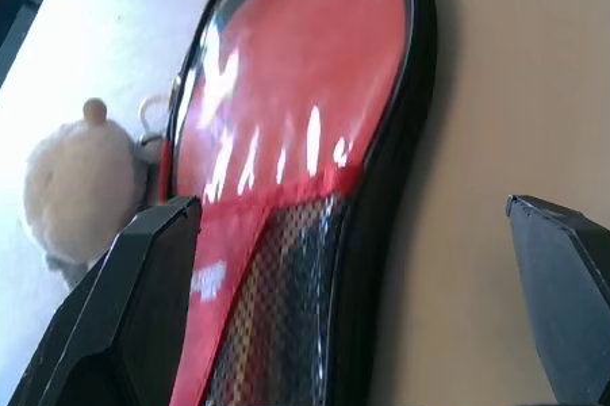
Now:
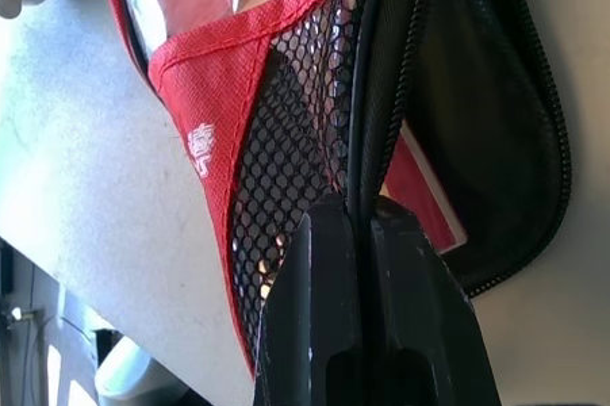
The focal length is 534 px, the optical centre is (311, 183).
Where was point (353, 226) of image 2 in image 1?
moved
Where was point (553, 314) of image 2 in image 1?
out of view
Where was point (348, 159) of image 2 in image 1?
moved
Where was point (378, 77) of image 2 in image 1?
moved
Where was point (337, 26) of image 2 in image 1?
moved
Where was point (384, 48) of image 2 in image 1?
moved
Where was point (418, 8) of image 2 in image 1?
moved
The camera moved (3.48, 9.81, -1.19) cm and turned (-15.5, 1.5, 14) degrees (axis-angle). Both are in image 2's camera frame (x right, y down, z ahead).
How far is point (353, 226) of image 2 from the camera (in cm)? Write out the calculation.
In image 1: it moved, so can't triangulate
Estimated depth ~ 11.1 cm
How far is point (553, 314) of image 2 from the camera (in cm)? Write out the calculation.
In image 1: out of view, so can't triangulate
Estimated depth ~ 13.3 cm
